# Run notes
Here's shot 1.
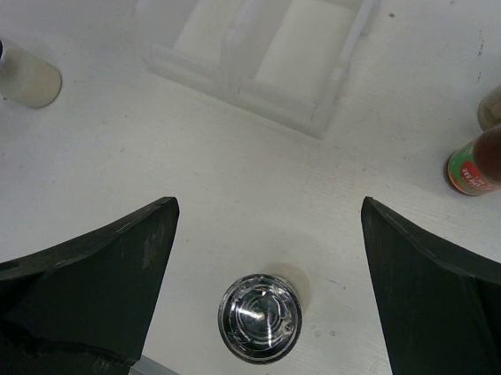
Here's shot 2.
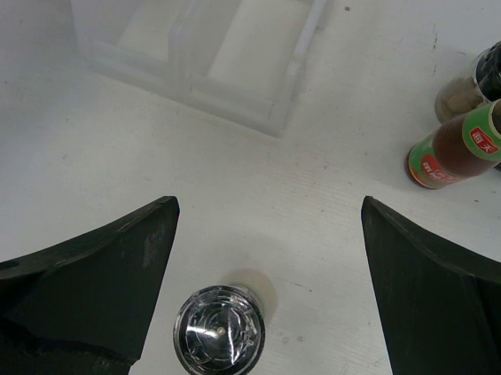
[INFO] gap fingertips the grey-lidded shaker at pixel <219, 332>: 126 millimeters
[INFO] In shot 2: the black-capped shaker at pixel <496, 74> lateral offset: right 182 millimeters
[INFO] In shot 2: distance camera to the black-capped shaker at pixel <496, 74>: 285 millimeters
